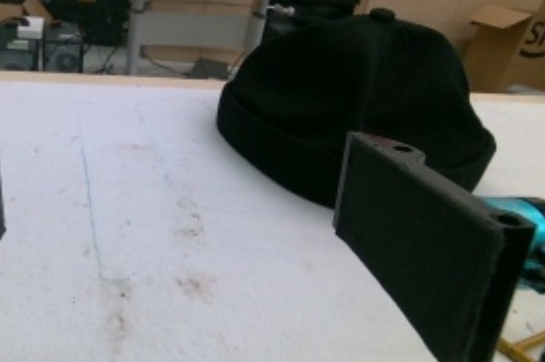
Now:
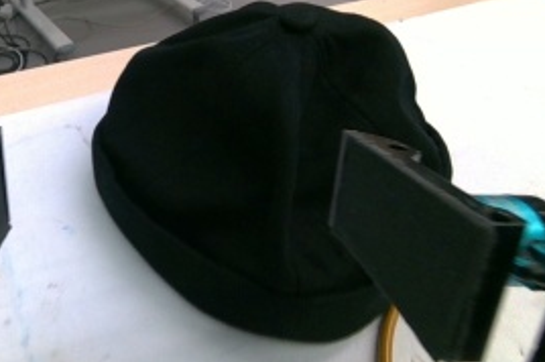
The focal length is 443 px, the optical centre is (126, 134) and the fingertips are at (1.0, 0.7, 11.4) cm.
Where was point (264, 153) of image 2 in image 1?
[349, 83]
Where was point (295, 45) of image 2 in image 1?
[379, 25]
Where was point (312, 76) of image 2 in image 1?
[388, 45]
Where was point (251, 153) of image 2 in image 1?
[340, 85]
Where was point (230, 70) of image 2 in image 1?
[332, 37]
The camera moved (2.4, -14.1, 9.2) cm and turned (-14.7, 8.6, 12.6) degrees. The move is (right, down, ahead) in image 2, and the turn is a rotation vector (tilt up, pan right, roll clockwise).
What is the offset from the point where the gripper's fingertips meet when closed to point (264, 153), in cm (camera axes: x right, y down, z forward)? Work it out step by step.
Same point in image 1: (349, 83)
Lens distortion: small
With the camera's turn undone = (349, 83) rotated by (14.7, -8.6, -12.6) degrees = (256, -73)
Disparity in y = -73 - 153 = -226 px
Pixels from centre = -73 - 134 = -207 px
Depth = (focal length * move down - pixels from centre * move ahead) / disparity = (443 * (-14.1) - (-207) * 9.2) / (-226) = (-6246.3 - (-1904.4)) / (-226) = -4341.9 / (-226) = 19.2 cm
Right of the camera = (x - centre x) * depth / focal length = (264 - 126) * 19.2 / 443 = 6.0 cm
Down from the camera = (y - centre y) * depth / focal length = (153 - 134) * 19.2 / 443 = 0.8 cm
Offset = (right, down, depth) - fingertips = (6.0, 0.8, 19.2) - (1.0, 0.7, 11.4) = (5.0, 0.1, 7.8) cm
Between the fingers? no
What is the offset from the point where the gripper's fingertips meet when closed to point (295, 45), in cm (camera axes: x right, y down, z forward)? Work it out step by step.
Same point in image 1: (379, 25)
Lens distortion: small
With the camera's turn undone = (379, 25) rotated by (14.7, -8.6, -12.6) degrees = (278, -143)
Disparity in y = -143 - 45 = -188 px
Pixels from centre = -143 - 134 = -277 px
Depth = (focal length * move down - pixels from centre * move ahead) / disparity = (443 * (-14.1) - (-277) * 9.2) / (-188) = (-6246.3 - (-2548.4)) / (-188) = -3697.9 / (-188) = 19.7 cm
Right of the camera = (x - centre x) * depth / focal length = (295 - 126) * 19.7 / 443 = 7.5 cm
Down from the camera = (y - centre y) * depth / focal length = (45 - 134) * 19.7 / 443 = -4.0 cm
Offset = (right, down, depth) - fingertips = (7.5, -4.0, 19.7) - (1.0, 0.7, 11.4) = (6.5, -4.7, 8.3) cm
Between the fingers? no
